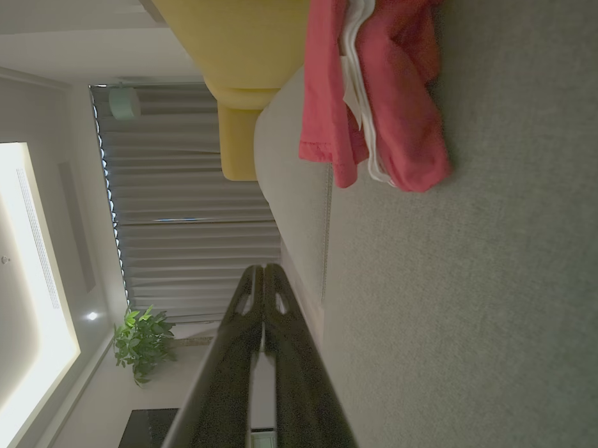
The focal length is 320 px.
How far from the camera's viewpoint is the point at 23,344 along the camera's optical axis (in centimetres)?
224.5

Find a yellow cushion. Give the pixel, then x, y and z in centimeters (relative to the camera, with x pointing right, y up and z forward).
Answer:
[235, 52], at (-15.9, 42.4, 79.2)

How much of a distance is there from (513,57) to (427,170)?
5.8cm

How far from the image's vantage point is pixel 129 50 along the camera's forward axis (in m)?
1.910

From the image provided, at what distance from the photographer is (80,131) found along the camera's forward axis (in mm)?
3211

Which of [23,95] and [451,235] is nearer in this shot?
[451,235]

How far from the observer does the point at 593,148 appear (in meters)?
0.117

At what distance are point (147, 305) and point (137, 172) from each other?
1.781 m

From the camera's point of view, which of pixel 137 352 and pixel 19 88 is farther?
pixel 137 352

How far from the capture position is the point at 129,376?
307.9 cm

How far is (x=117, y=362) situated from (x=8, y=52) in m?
2.914

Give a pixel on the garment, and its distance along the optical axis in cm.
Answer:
(394, 122), 17.7 cm

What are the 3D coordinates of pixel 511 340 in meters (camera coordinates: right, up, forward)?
(0.094, -0.052, 0.145)

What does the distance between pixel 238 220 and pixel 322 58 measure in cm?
381.6

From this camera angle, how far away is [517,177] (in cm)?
14.5

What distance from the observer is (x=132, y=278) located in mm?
3834

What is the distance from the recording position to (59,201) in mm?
2922

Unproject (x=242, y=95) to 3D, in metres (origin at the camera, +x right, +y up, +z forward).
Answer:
(-0.297, 0.672, 1.678)

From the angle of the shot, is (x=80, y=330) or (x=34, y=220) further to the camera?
(x=80, y=330)
